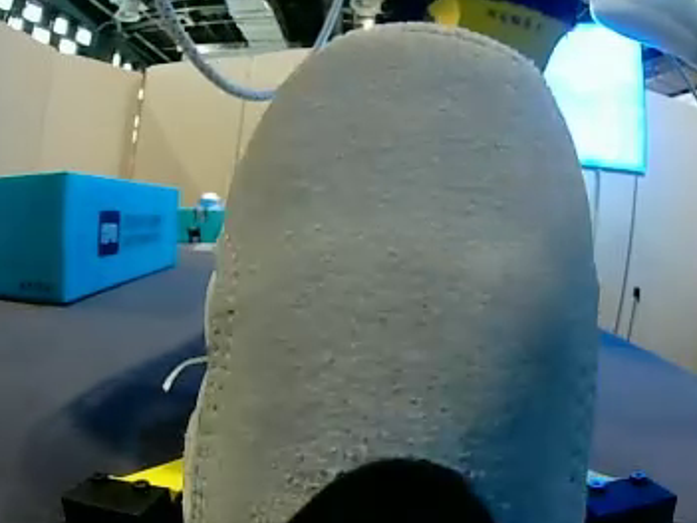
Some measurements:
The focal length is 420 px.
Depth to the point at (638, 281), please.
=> 82.0 inches.
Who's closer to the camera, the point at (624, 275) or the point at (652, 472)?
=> The point at (652, 472).
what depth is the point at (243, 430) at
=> 2.6 inches.
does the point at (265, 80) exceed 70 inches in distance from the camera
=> Yes.
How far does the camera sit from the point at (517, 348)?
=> 2.6 inches.
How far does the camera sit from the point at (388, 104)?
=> 2.8 inches.
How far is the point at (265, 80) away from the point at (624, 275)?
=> 96.6 inches.
